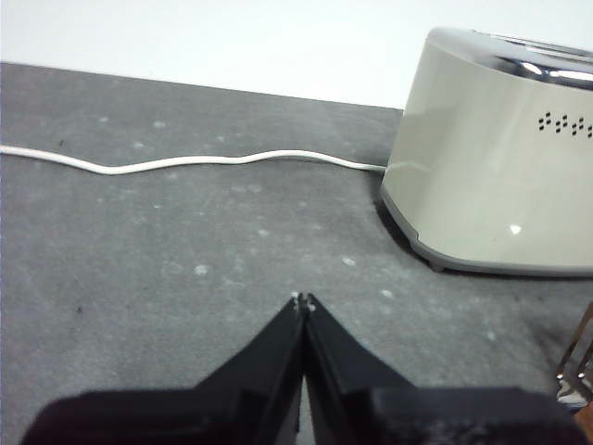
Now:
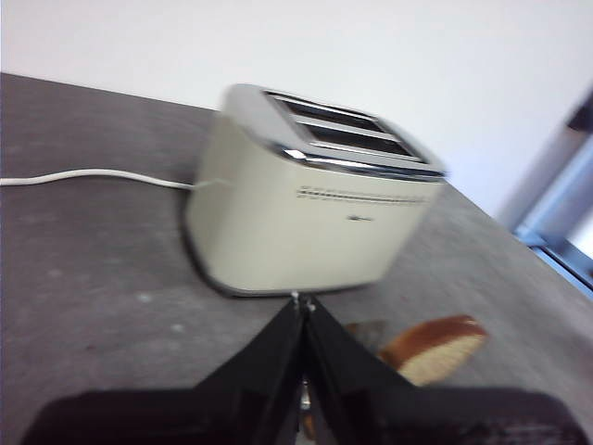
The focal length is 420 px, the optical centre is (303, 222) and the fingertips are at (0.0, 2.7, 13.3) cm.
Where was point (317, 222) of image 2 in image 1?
[563, 167]
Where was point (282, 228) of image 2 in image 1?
[516, 174]
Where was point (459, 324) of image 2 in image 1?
out of view
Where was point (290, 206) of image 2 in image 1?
[526, 141]
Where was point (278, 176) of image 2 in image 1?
[513, 100]
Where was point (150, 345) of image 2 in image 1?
[361, 305]
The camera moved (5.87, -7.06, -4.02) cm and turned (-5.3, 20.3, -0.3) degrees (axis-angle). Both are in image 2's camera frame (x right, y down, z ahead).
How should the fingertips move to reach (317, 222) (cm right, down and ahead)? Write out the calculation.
In image 1: (563, 167)
Lens distortion: small
Corrected for the turn = (563, 167) rotated by (5.3, -20.3, 0.3) degrees = (391, 138)
Parallax in y = 138 − 222 = -84 px
Pixels from centre = 138 − 222 = -84 px
Depth = (focal length × move down − pixels from centre × move ahead) / parallax = (420 × (-7.06) − (-84) × (-4.02)) / (-84) = (-2965.2 − 337.68) / (-84) = -3302.88 / (-84) = 39.3 cm
Right of the camera = (x − centre x) × depth / focal length = (317 − 303) × 39.3 / 420 = 1.3 cm
Down from the camera = (y − centre y) × depth / focal length = (222 − 222) × 39.3 / 420 = 0.0 cm
From the fingertips = (right, down, depth) − fingertips = (1.3, 0.0, 39.3) − (0.0, 2.7, 13.3) = (1.3, -2.7, 26.0) cm
Would closing now pinch that exact spot? no
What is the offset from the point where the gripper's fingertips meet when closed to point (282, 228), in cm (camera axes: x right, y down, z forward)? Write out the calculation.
In image 1: (516, 174)
Lens distortion: small
Corrected for the turn = (516, 174) rotated by (5.3, -20.3, 0.3) degrees = (353, 141)
Parallax in y = 141 − 228 = -87 px
Pixels from centre = 141 − 222 = -81 px
Depth = (focal length × move down − pixels from centre × move ahead) / parallax = (420 × (-7.06) − (-81) × (-4.02)) / (-87) = (-2965.2 − 325.62) / (-87) = -3290.82 / (-87) = 37.8 cm
Right of the camera = (x − centre x) × depth / focal length = (282 − 303) × 37.8 / 420 = -1.9 cm
Down from the camera = (y − centre y) × depth / focal length = (228 − 222) × 37.8 / 420 = 0.5 cm
From the fingertips = (right, down, depth) − fingertips = (-1.9, 0.5, 37.8) − (0.0, 2.7, 13.3) = (-1.9, -2.2, 24.5) cm
Would closing now pinch that exact spot? no
